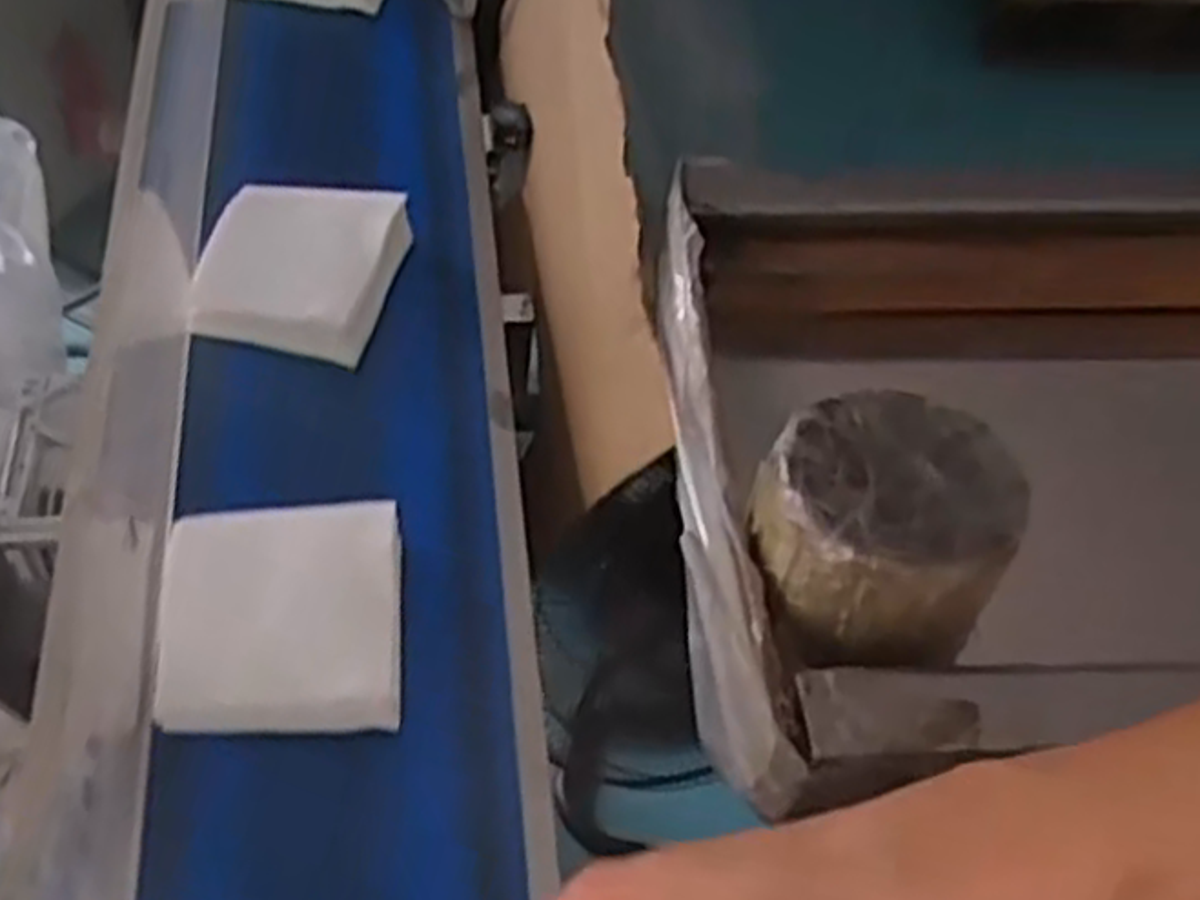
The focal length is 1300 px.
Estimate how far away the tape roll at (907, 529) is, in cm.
46.6
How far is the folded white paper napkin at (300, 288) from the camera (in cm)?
65.0
